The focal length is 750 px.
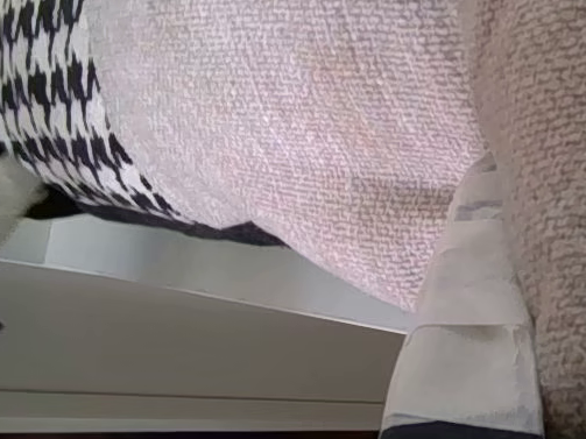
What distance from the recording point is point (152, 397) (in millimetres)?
626

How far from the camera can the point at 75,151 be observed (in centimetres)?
30.0

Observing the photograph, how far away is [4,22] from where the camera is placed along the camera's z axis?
0.325 metres

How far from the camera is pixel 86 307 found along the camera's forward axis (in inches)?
23.69

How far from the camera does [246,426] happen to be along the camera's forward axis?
67.9cm

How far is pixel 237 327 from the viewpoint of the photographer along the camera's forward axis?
2.213 ft

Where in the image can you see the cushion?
(336, 29)

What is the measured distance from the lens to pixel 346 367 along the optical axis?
2.452 feet
